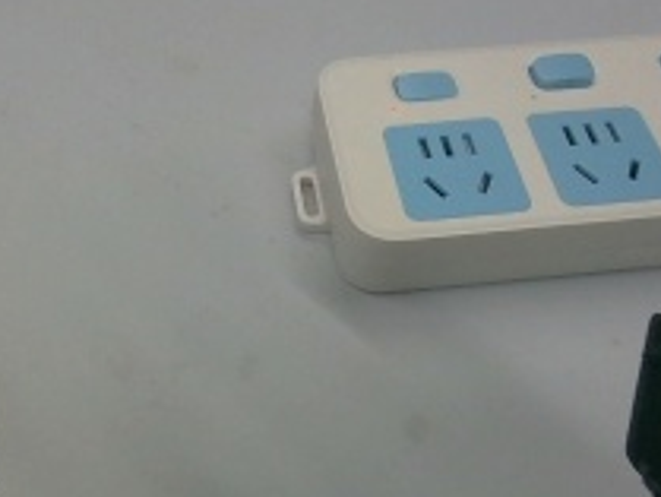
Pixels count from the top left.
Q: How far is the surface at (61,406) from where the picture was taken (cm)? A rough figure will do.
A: 17 centimetres.
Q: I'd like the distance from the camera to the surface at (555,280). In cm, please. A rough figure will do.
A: 21 centimetres.
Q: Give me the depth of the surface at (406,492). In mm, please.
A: 172 millimetres.
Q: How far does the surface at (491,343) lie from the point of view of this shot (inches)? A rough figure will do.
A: 8 inches.
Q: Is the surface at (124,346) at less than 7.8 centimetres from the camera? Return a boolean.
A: False
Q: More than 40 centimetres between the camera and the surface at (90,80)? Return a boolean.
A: False
